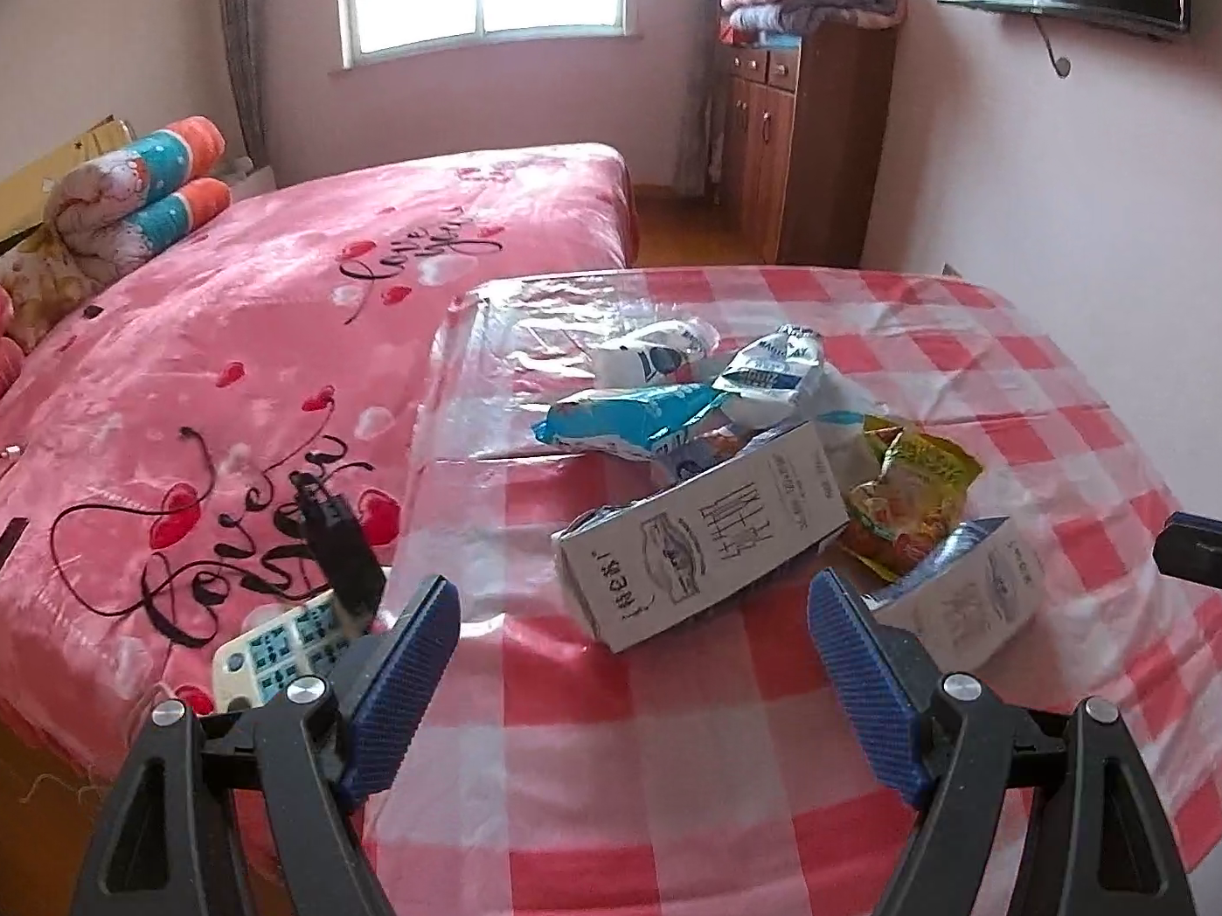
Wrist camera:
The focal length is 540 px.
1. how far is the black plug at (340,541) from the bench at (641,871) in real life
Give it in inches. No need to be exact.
10 in
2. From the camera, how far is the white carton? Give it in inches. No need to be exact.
9 in
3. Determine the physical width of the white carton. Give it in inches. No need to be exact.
2 in
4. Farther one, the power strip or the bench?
the power strip
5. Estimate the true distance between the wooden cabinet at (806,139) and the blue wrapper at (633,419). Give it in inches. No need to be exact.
60 in
